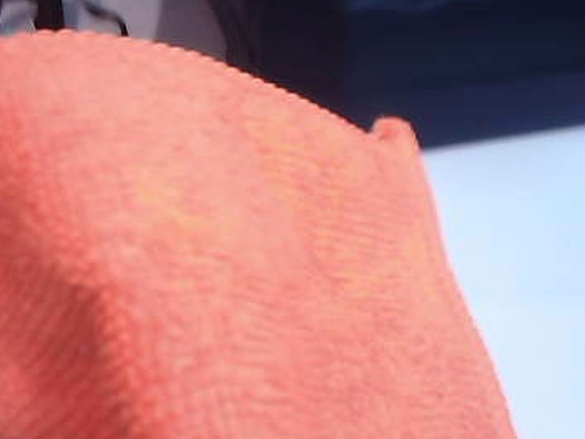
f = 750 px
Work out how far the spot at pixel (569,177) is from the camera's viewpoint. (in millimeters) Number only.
373
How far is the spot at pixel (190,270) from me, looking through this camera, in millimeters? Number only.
98
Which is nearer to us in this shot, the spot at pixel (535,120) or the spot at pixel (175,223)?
spot at pixel (175,223)
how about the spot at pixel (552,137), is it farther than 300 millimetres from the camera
Yes
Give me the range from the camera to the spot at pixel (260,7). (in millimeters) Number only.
333
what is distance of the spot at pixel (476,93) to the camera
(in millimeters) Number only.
358
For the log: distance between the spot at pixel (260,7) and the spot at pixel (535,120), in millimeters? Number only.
155
